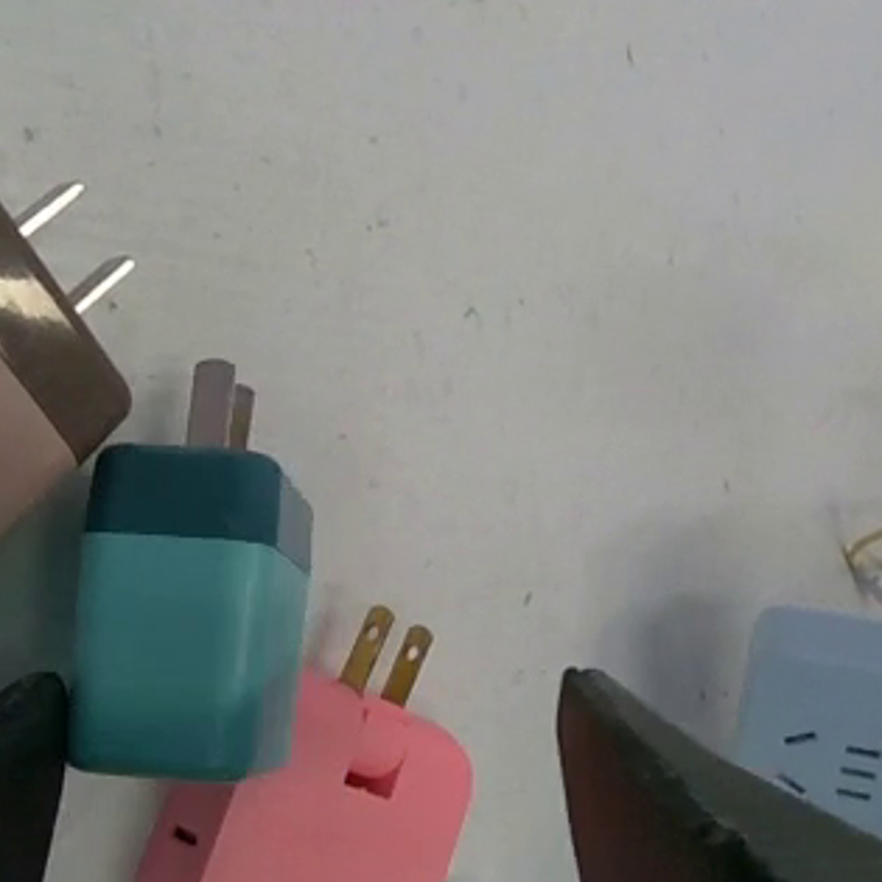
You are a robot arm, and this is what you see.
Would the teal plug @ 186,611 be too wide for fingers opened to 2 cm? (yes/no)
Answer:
Yes
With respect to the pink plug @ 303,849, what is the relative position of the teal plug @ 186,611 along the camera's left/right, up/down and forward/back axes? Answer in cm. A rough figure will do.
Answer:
Left: 1 cm, then up: 5 cm, then back: 5 cm
